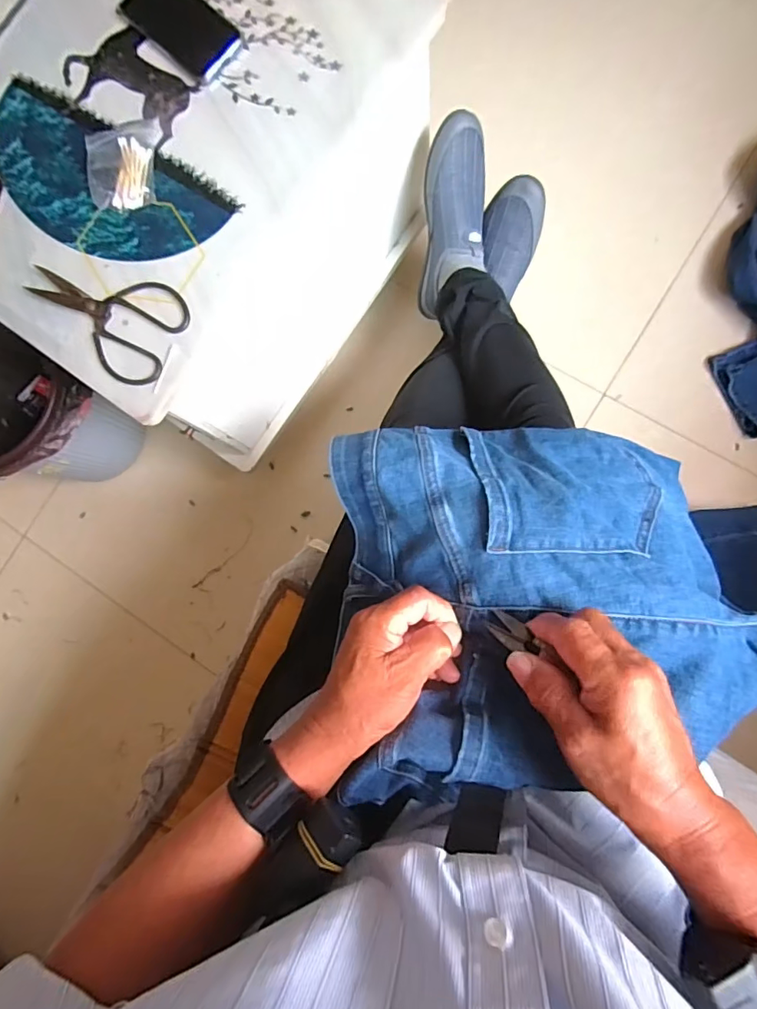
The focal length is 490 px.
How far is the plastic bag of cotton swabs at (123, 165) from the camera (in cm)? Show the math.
Edge pixels: (124, 123), (124, 211)
True size across the view ≈ 10.2 cm
Size in the image = 211 − 123 = 88 px
Depth = focal length × true size / size in the image = 490 × 10.2 / 88 = 56.8 cm
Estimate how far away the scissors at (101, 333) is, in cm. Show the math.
Edge pixels: (24, 288), (163, 368)
True size across the view ≈ 18.0 cm
Size in the image = √((163 − 24)² + (368 − 288)²) = 160 px
Depth = focal length × true size / size in the image = 490 × 18.0 / 160 = 55.1 cm
